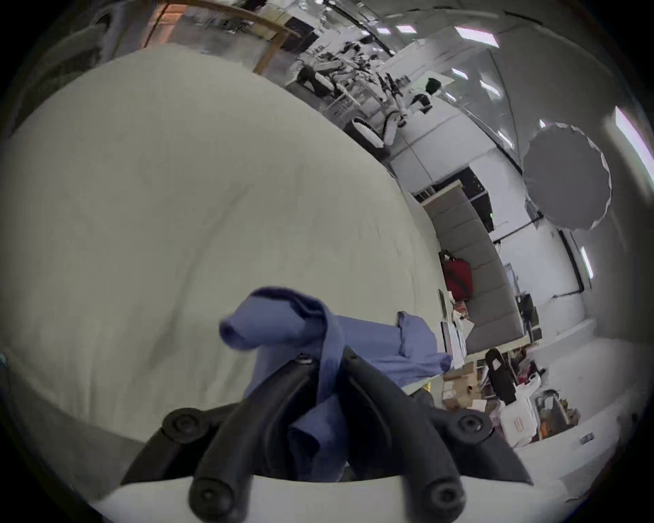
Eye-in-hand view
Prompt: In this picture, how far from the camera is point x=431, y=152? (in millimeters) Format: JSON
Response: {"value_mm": 2519}

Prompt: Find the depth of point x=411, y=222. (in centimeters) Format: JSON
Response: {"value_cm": 91.4}

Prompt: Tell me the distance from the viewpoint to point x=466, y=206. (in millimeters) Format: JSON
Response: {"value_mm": 1060}

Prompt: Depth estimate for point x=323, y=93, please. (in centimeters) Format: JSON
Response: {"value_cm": 254.0}

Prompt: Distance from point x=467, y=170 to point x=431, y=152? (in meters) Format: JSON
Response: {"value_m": 1.826}

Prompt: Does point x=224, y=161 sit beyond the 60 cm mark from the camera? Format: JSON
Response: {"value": false}

